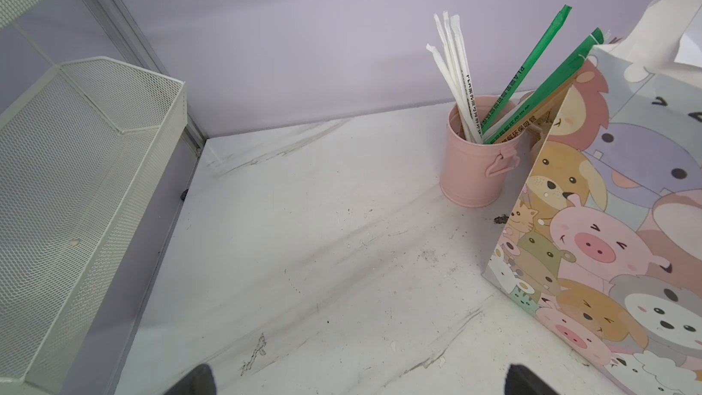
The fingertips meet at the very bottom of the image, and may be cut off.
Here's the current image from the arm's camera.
Query: Could you estimate how far the pink mug at (478, 164) is from the camera? (Unit: metres)
Result: It's roughly 0.369 metres from the lens.
Query: Is the tool tip left of the cartoon-printed paper bag at (638, 256)?
Result: yes
Query: Tell me how far into the scene the cartoon-printed paper bag at (638, 256) sits, measured from the camera. (Unit: metres)
Result: The cartoon-printed paper bag at (638, 256) sits about 0.190 metres away.
Query: Does the pink mug at (478, 164) lie left or right of the jaws?
Result: Right for the pink mug at (478, 164).
